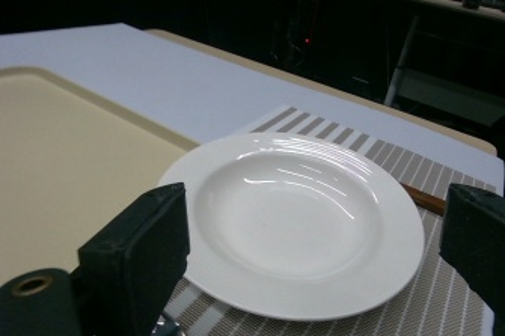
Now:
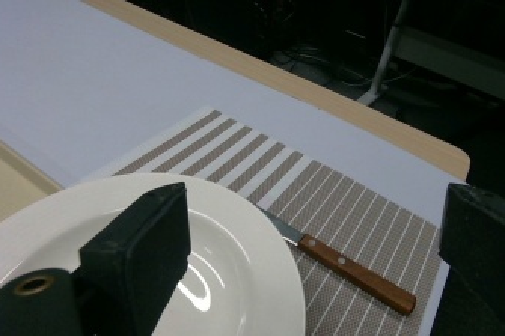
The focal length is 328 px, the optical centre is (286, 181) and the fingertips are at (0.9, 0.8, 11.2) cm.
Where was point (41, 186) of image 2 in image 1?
[183, 144]
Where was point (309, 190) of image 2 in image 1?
[382, 157]
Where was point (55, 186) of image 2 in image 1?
[195, 142]
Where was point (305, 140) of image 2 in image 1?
[367, 127]
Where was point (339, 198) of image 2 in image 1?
[406, 162]
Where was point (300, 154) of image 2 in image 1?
[367, 135]
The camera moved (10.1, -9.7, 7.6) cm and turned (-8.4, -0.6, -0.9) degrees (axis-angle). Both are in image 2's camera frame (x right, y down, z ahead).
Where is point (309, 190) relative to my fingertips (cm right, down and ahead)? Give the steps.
Same point in image 1: (382, 157)
Lens distortion: small
Without the rotation = (382, 157) rotated by (8.4, 0.6, 0.9) degrees = (389, 109)
Parallax in y = 109 - 190 = -81 px
Pixels from centre = 109 - 181 = -72 px
Depth = (focal length × move down - pixels from centre × move ahead) / parallax = (328 × (-9.7) - (-72) × 7.6) / (-81) = (-3181.6 - (-547.2)) / (-81) = -2634.4 / (-81) = 32.5 cm
Right of the camera = (x - centre x) × depth / focal length = (309 - 286) × 32.5 / 328 = 2.3 cm
Down from the camera = (y - centre y) × depth / focal length = (190 - 181) × 32.5 / 328 = 0.9 cm
Offset = (right, down, depth) - fingertips = (2.3, 0.9, 32.5) - (0.9, 0.8, 11.2) = (1.4, 0.1, 21.3) cm
Between the fingers? no
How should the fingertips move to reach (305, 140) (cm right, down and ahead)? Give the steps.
Same point in image 1: (367, 127)
Lens distortion: small
Without the rotation = (367, 127) rotated by (8.4, 0.6, 0.9) degrees = (375, 77)
Parallax in x = 375 - 305 = 70 px
Pixels from centre = 375 - 286 = 89 px
Depth = (focal length × move right - pixels from centre × move ahead) / parallax = (328 × 10.1 - 89 × 7.6) / 70 = (3312.8 - 676.4) / 70 = 2636.4 / 70 = 37.7 cm
Right of the camera = (x - centre x) × depth / focal length = (305 - 286) × 37.7 / 328 = 2.2 cm
Down from the camera = (y - centre y) × depth / focal length = (140 - 181) × 37.7 / 328 = -4.7 cm
Offset = (right, down, depth) - fingertips = (2.2, -4.7, 37.7) - (0.9, 0.8, 11.2) = (1.3, -5.5, 26.5) cm
Between the fingers? no
